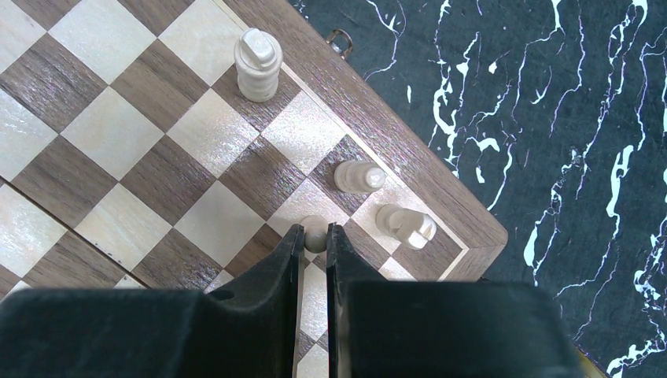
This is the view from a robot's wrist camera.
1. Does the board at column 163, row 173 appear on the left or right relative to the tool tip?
left
